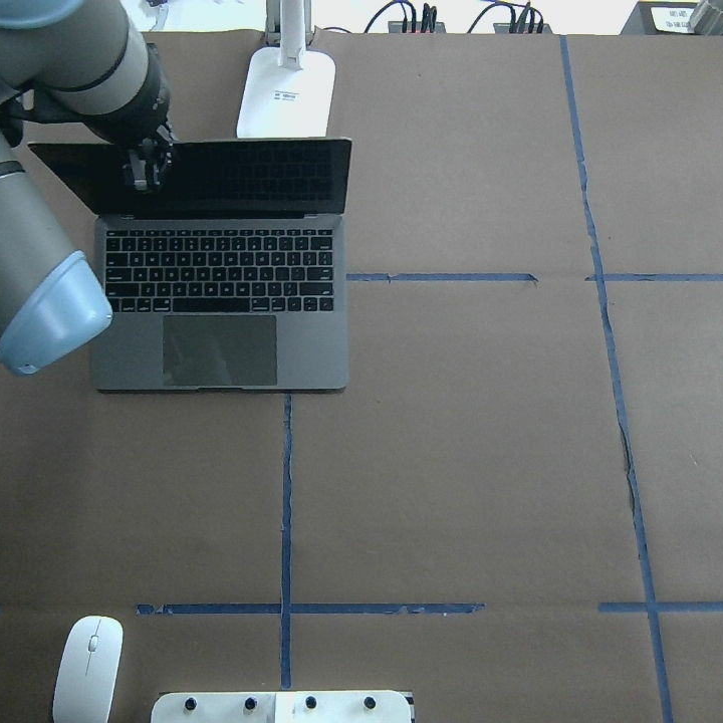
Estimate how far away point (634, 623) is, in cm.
75.6
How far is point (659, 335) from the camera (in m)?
0.87
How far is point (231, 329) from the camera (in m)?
0.86
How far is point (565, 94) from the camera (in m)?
1.01
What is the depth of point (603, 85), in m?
1.01
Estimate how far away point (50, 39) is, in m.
0.38
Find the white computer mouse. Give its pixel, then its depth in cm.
(88, 674), 70.6 cm
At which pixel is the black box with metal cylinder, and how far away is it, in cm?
(705, 17), 108.0 cm
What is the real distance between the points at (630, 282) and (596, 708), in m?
0.50
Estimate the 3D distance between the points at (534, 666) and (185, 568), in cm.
38.5
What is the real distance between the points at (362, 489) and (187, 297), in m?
0.31
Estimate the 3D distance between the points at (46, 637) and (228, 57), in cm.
80.3
